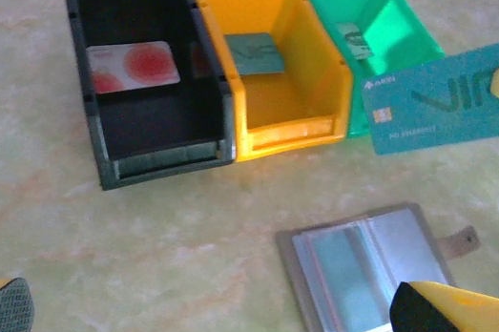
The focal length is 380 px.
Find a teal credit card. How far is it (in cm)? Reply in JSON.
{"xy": [442, 112], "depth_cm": 23.2}
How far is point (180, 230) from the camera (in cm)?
33.6
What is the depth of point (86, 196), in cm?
33.5
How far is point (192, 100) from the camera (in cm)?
38.9
